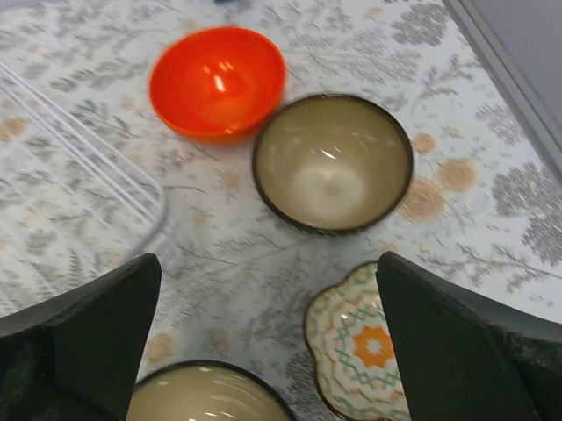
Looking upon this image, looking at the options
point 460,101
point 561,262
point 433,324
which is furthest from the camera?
point 460,101

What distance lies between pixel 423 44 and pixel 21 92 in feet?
1.36

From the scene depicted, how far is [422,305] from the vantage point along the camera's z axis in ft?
0.35

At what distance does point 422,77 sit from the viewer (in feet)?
1.19

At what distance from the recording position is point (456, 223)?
30.4 centimetres

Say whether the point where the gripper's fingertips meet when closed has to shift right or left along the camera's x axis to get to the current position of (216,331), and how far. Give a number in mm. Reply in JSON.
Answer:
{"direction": "left", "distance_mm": 43}

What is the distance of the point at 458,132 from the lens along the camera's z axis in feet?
1.11

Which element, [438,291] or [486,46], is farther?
[486,46]

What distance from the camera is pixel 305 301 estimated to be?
0.939 feet

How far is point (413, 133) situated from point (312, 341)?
0.20m

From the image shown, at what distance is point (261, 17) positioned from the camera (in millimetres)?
408

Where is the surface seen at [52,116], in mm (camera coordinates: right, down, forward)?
(-229, -94, 371)

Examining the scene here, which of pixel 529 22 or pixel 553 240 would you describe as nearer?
pixel 553 240

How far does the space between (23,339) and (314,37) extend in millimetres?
391

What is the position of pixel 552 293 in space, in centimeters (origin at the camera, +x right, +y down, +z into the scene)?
(19.8, 6.1, 27.9)

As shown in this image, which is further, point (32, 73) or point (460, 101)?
point (32, 73)

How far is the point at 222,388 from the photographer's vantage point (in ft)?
0.69

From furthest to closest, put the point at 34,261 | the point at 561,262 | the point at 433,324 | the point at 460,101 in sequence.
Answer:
the point at 460,101 → the point at 34,261 → the point at 561,262 → the point at 433,324

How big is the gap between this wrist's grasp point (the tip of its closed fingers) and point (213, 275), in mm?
159

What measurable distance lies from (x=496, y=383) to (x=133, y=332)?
0.10 m

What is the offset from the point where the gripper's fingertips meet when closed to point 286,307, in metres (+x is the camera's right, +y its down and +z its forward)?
(0.009, 0.053, 0.136)

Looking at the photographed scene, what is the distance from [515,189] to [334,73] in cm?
19.1

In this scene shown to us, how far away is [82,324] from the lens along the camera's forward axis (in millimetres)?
88

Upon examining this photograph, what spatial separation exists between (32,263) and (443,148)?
0.36 m

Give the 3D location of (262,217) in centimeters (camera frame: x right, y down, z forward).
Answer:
(-1.6, 0.6, 31.5)

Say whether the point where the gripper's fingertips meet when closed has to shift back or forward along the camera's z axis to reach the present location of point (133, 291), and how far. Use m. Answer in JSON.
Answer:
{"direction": "back", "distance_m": 0.031}

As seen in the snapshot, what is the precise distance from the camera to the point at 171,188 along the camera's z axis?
331 millimetres
